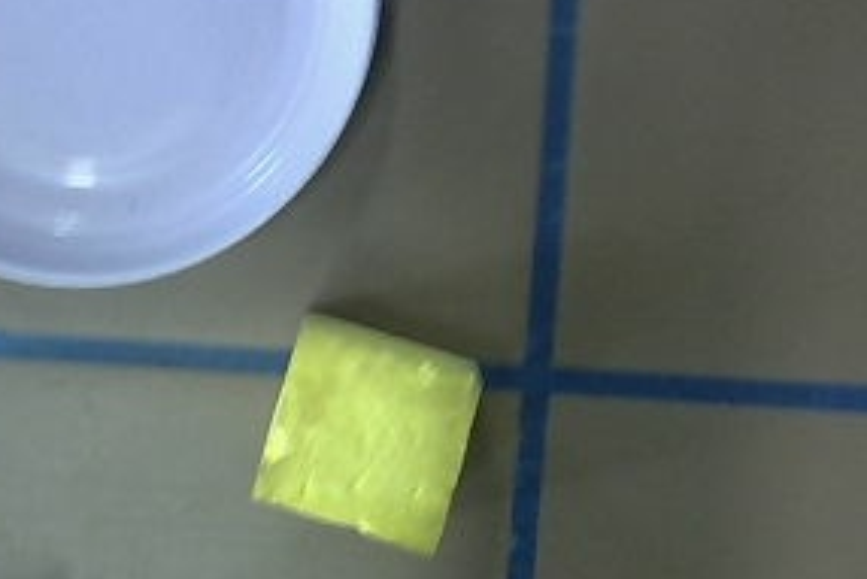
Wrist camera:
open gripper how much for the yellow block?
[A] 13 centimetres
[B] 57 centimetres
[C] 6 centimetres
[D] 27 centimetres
C
